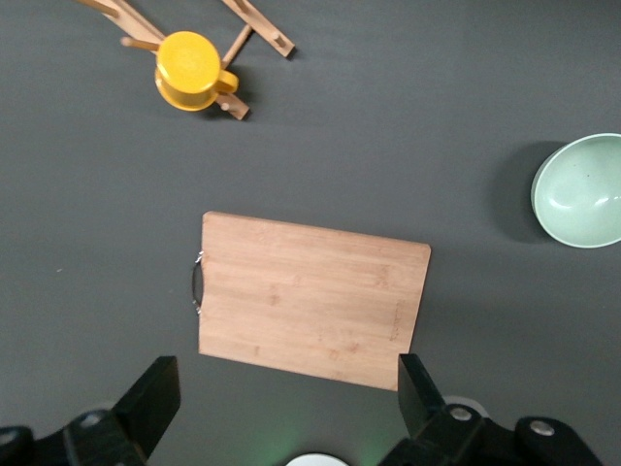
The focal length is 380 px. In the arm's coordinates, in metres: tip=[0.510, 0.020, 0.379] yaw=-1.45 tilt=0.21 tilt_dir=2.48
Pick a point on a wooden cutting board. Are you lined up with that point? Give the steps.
Wooden cutting board: pixel (305, 300)
Spot straight below the gripper: (345, 217)
Error right in the image ≈ -0.060 m
Error up in the image ≈ -0.125 m
Image right, in the arm's axes = (cos(yaw), sin(yaw)) = (cos(-1.45), sin(-1.45)) = (0.121, -0.993)
Image up, in the arm's axes = (-sin(yaw), cos(yaw)) = (0.993, 0.121)
Move = error right * image right + error up * image up = -0.060 * (0.121, -0.993) + (-0.125) * (0.993, 0.121) = (-0.131, 0.044) m
New position = tip + move = (0.510, 0.020) + (-0.131, 0.044) = (0.379, 0.064) m
Distance to move = sqrt((-0.131)^2 + 0.044^2) = 0.138 m
Lined up (within 0.02 m)? 0.138 >= 0.02, so no
